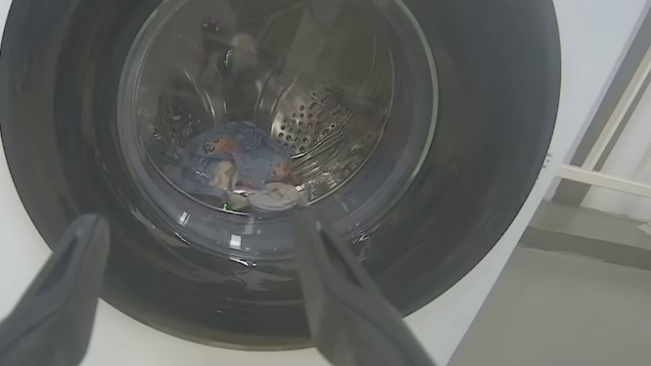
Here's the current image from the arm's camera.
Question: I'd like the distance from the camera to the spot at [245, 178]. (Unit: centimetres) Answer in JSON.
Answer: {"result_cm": 52.7}

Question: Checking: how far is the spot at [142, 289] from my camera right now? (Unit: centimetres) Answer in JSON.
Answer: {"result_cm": 45.1}

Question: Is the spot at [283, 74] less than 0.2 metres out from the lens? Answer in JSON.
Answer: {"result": false}

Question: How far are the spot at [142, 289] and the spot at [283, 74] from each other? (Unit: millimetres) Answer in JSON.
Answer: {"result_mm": 255}

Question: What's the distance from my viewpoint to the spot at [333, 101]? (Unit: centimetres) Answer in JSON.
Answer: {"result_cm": 50.5}

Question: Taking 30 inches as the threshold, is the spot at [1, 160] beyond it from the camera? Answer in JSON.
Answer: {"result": false}

